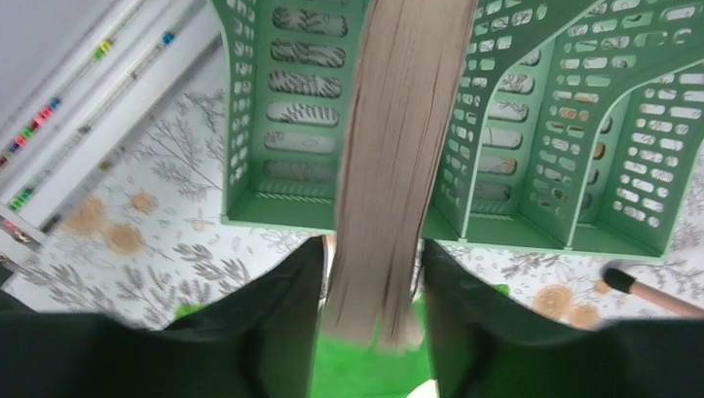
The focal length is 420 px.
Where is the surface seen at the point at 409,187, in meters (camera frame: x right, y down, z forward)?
(0.017, -0.003, 0.124)

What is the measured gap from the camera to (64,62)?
356mm

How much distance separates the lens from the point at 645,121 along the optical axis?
32.6 cm

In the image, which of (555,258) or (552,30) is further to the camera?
(555,258)

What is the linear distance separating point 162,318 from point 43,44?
0.250 m

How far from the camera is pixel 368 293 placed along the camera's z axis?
0.132 m

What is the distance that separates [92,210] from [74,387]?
1.257ft

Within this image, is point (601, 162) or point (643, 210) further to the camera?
point (601, 162)

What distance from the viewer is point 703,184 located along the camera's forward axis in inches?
14.95

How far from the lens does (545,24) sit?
193mm

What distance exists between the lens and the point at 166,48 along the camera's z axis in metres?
0.347

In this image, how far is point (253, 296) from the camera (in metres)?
0.092

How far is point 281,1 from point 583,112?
236mm

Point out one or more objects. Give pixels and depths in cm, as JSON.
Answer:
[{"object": "green file rack", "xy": [274, 101], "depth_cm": 34.0}, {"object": "book", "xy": [402, 141], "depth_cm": 12.0}]

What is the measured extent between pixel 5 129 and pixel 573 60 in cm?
46.4

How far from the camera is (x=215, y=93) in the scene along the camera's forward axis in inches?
13.35

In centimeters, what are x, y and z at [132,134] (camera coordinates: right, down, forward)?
(-18.3, -5.4, 36.1)

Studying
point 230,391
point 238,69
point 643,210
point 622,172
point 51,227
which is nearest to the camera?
point 230,391
